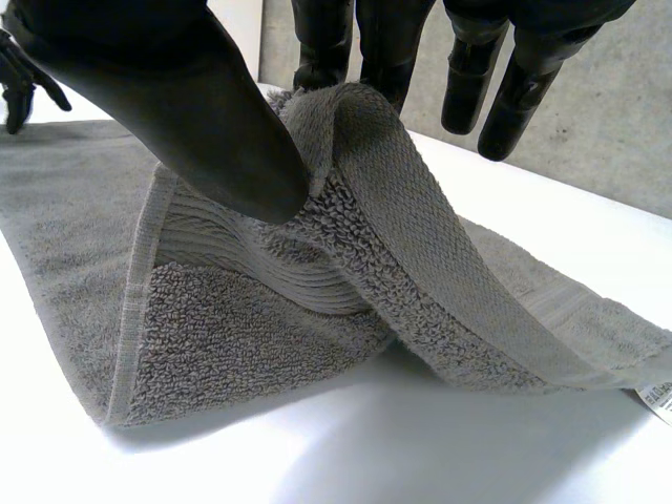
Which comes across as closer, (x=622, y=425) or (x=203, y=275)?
(x=203, y=275)

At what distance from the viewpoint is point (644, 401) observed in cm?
23.8

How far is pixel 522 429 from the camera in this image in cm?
20.8

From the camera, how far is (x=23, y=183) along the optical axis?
36.8cm

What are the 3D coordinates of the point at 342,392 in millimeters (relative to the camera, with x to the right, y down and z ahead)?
(5, 73, 211)

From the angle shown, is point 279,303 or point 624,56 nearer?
point 279,303

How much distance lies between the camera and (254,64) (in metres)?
1.090

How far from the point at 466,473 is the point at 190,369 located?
13.0 cm

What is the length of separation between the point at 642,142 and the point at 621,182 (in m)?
0.062

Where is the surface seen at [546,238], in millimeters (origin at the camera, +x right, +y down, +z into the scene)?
(234, -11, 450)

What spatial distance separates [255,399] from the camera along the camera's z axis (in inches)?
7.58

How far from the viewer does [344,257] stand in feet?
0.446

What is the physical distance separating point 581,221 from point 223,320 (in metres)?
0.509

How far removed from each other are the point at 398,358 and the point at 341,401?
0.046 metres

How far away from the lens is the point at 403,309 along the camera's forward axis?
0.506ft

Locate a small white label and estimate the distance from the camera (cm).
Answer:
(657, 398), 23.9 cm

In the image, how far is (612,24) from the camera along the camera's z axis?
585mm
